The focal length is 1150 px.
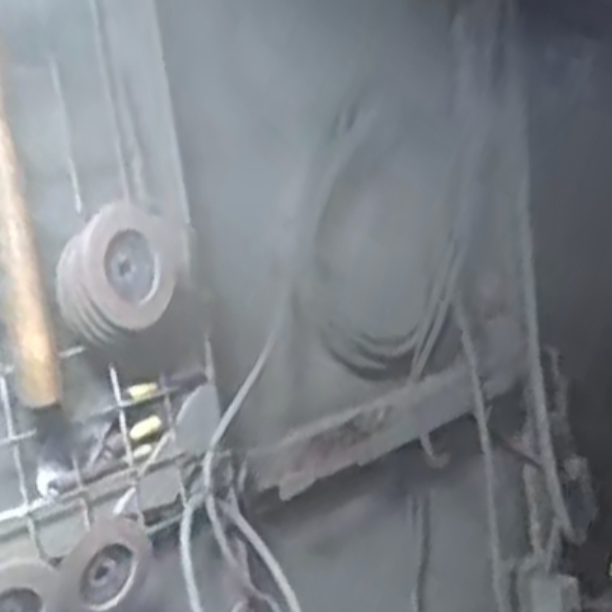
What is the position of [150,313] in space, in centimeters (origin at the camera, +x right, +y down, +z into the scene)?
(-11.8, 0.6, 87.0)

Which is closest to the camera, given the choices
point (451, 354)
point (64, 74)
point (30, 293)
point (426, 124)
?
point (30, 293)

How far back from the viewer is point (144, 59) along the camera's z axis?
0.887 m

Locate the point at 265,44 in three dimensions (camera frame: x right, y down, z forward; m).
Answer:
(-0.040, -0.250, 1.131)

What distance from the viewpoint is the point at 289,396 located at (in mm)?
1213

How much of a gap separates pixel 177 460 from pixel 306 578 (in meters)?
0.334

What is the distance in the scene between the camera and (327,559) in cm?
118.0

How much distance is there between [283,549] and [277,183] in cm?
37.6

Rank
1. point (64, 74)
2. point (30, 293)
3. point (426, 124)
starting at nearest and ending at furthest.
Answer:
point (30, 293)
point (64, 74)
point (426, 124)

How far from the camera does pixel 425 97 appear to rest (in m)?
1.044

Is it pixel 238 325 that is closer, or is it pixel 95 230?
pixel 95 230

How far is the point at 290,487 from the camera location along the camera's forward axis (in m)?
0.993

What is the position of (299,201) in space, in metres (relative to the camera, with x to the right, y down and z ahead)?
(-0.007, -0.106, 1.198)

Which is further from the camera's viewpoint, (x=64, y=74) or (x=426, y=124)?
(x=426, y=124)

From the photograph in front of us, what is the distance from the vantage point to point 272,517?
114.4 cm

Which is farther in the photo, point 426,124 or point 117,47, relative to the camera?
point 426,124

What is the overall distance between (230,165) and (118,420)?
0.430m

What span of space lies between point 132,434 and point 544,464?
56.7cm

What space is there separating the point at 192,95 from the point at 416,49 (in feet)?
1.055

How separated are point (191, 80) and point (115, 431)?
18.62 inches

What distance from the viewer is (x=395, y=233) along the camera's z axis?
1186 millimetres

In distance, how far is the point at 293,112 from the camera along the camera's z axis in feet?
3.724

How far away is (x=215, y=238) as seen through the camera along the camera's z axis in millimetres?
1179
